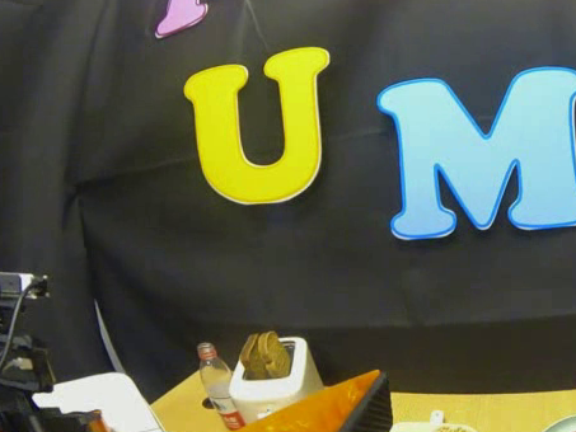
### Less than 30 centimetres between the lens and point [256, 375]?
nope

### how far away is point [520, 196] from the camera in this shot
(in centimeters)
Depth: 55.6 centimetres.

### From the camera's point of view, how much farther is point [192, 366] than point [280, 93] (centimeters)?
It's 21.3 centimetres deeper.

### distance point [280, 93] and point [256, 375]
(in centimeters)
About 54.1 centimetres, straight-line.

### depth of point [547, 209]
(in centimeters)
It's about 53.5 centimetres away.

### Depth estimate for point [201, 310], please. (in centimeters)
90.0 centimetres, roughly.

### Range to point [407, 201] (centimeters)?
That's 64.8 centimetres.

